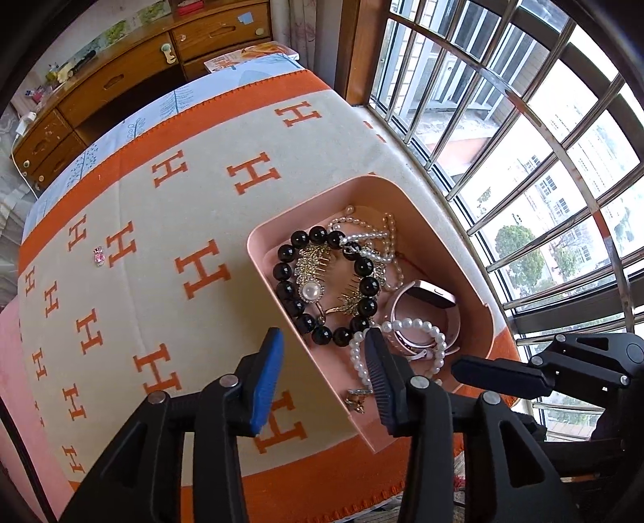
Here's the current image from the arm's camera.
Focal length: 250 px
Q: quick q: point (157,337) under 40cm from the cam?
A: Yep
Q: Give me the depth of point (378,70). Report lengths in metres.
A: 0.595m
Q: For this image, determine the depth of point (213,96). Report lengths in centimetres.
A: 28.2cm
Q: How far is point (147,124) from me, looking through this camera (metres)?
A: 0.271m
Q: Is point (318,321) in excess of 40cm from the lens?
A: Nope
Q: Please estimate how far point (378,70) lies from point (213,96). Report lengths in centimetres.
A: 61.5cm
